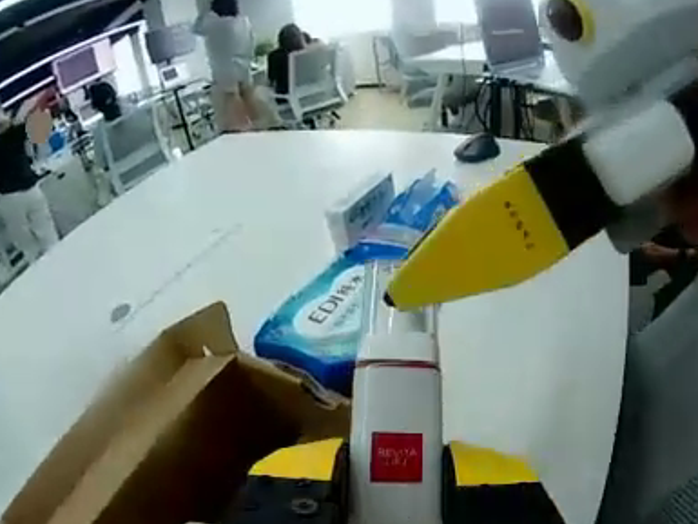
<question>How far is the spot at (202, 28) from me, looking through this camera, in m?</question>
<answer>2.635 m</answer>
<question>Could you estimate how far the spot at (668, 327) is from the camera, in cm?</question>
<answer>23.7 cm</answer>
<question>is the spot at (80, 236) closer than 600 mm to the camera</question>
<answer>No</answer>
